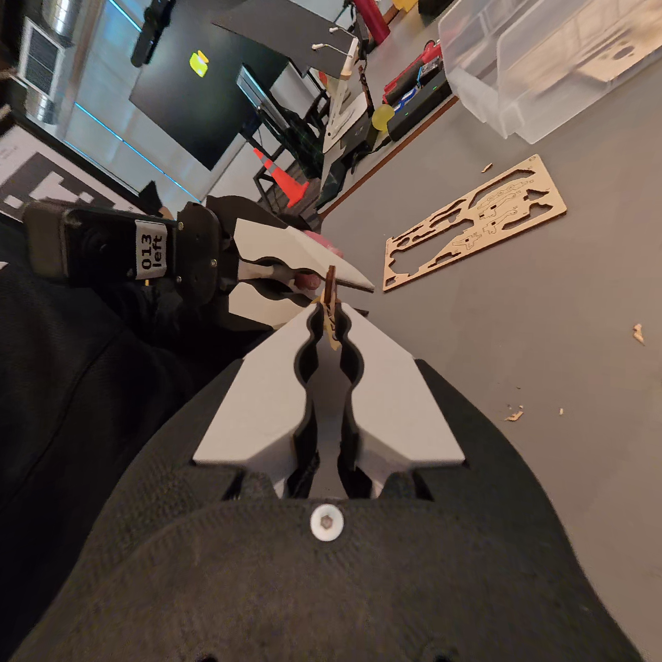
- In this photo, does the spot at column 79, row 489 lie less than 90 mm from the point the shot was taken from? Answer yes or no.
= No.
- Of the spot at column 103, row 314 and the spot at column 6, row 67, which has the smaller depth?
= spot at column 103, row 314
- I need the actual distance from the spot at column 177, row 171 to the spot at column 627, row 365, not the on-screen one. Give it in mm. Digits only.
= 5899
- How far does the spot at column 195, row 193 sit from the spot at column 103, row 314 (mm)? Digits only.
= 5413
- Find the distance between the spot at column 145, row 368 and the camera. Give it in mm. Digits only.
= 259
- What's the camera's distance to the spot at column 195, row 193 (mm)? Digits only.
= 4707
